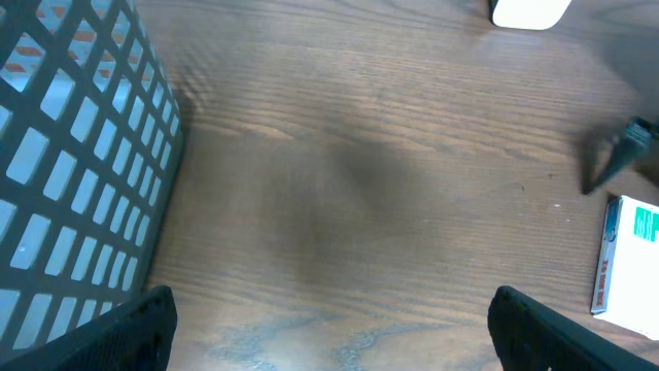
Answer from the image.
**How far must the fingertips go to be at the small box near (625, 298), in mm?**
345

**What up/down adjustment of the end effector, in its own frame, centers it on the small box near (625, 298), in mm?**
down: 152

